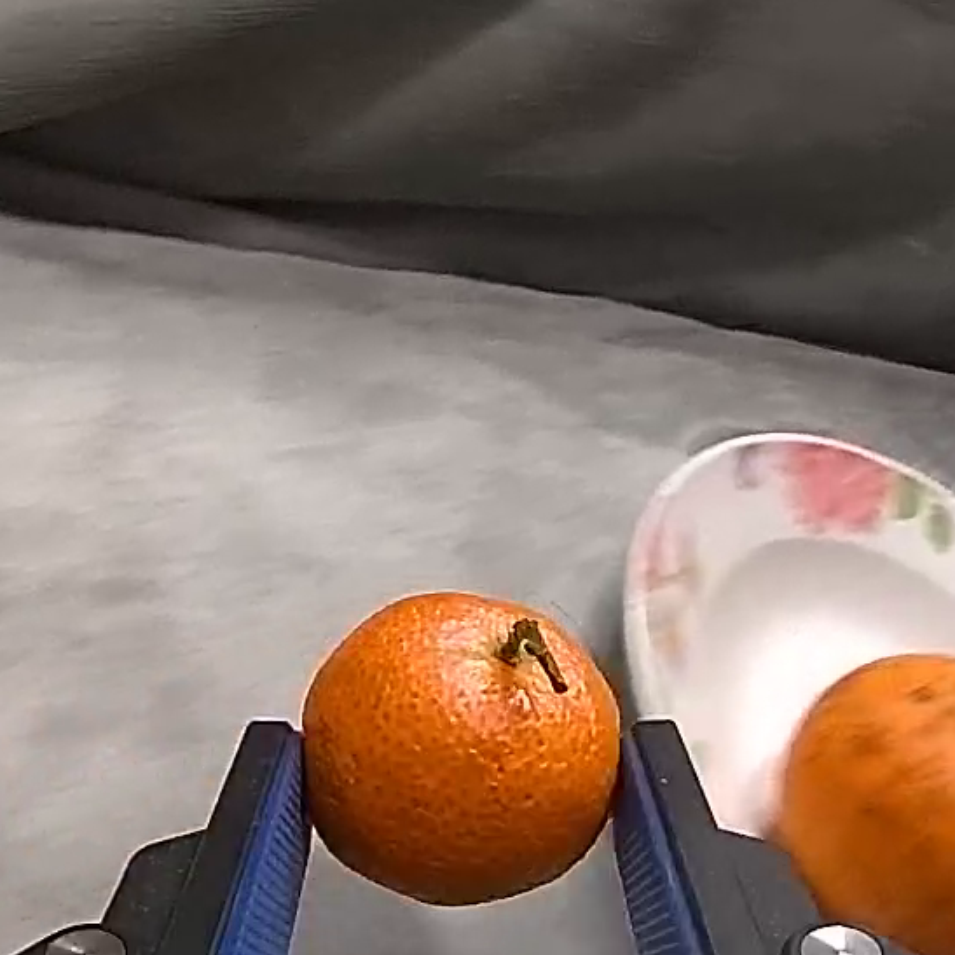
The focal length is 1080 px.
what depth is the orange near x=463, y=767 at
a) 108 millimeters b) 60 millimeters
a
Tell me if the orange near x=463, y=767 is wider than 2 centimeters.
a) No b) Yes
b
